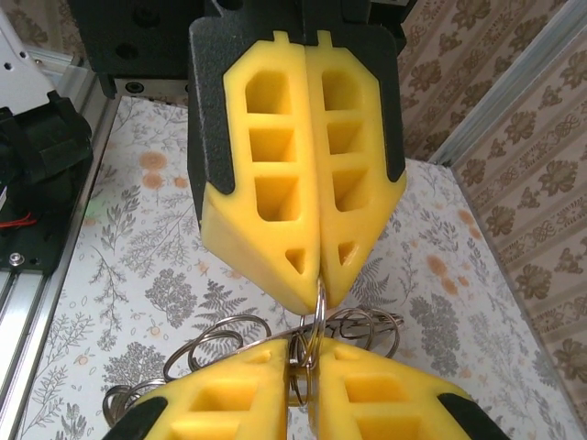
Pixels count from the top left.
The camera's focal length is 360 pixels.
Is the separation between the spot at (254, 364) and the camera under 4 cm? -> No.
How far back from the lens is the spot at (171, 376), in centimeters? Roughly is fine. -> ~38 cm.
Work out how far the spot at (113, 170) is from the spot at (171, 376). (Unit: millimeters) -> ~297 mm.
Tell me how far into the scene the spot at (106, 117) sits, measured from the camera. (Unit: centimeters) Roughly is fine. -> ~56 cm.
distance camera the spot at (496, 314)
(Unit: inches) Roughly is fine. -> ~24 in.
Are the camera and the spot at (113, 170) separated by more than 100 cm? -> No.
